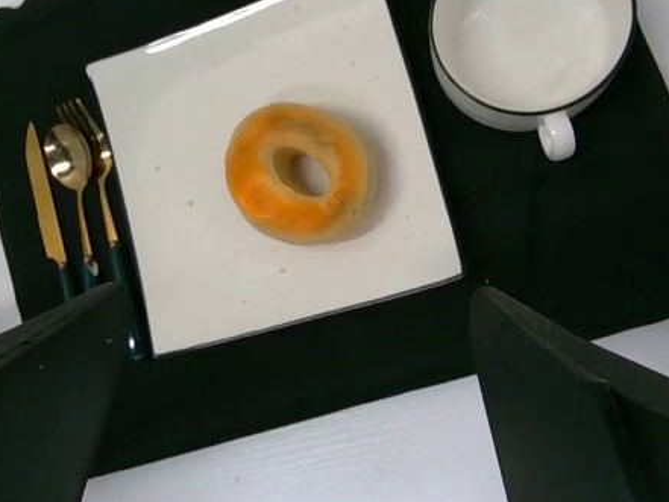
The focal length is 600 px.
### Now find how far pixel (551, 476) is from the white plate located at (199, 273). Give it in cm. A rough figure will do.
~33 centimetres.

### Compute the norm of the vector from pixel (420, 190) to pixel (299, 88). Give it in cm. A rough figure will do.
~11 centimetres.

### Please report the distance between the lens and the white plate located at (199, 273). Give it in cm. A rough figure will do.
~40 centimetres.

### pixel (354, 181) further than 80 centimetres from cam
Nope.

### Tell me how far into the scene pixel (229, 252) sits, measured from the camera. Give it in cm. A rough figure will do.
~40 centimetres.

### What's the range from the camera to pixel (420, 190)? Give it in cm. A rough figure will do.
~36 centimetres.

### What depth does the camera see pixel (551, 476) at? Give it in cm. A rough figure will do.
~10 centimetres.

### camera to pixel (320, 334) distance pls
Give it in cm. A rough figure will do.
~39 centimetres.

